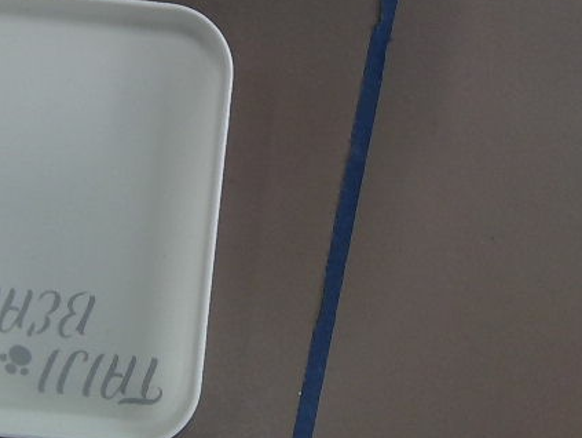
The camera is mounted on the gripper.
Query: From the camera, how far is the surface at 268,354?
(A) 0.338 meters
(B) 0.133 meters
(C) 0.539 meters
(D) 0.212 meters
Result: A
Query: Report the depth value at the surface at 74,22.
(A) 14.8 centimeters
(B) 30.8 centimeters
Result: B
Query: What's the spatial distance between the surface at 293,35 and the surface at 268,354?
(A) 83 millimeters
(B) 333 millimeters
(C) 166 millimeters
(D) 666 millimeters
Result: C
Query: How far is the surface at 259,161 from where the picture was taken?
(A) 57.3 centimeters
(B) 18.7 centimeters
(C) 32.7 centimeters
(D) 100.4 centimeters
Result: C
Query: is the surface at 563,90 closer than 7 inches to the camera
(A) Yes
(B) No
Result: B
